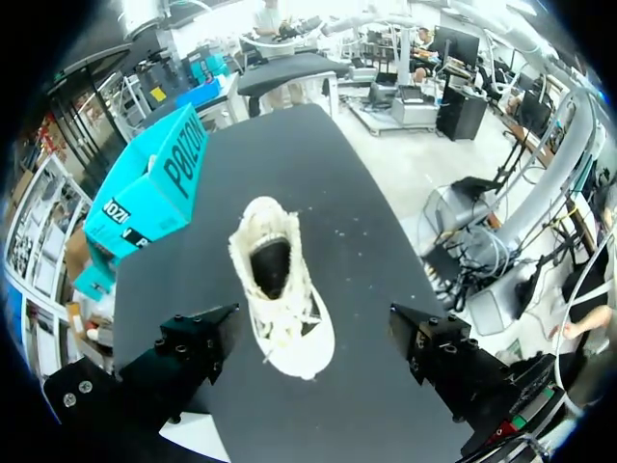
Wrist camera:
[request] what is distance of point [412, 214] to the camera
[reply] 1168 millimetres.
[request] Figure out the depth difference between point [388, 91] and the closer point [286, 304]
[reply] 1499 millimetres.
[request] From where the camera is, is point [405, 379] the more distant one compared to point [153, 146]?
[reply] No.
[request] Estimate depth: point [423, 393].
[reply] 185 millimetres.
[request] Please report the distance between the lens and point [274, 243].
[reply] 246 millimetres.
